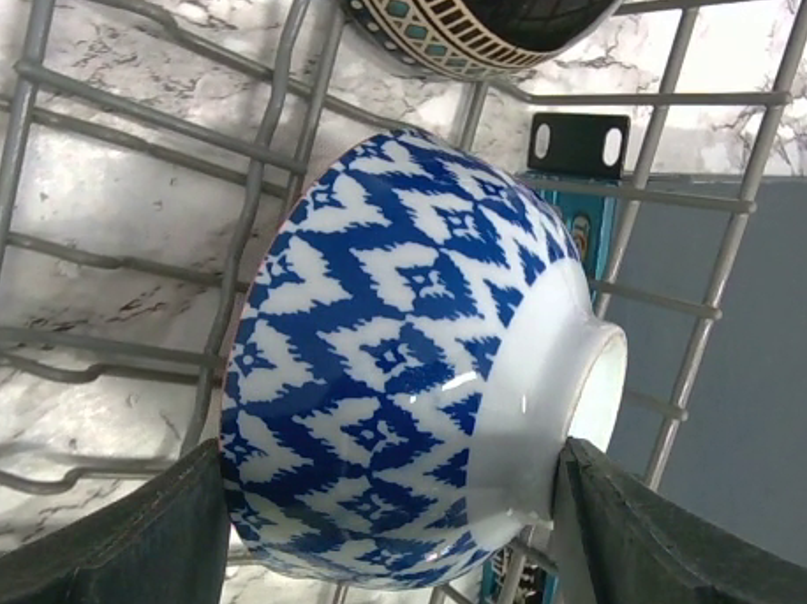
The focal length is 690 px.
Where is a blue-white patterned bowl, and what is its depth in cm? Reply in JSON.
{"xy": [420, 356], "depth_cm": 12.3}
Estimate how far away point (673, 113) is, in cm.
30.5
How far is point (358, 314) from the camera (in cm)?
12.2
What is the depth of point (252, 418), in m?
0.12
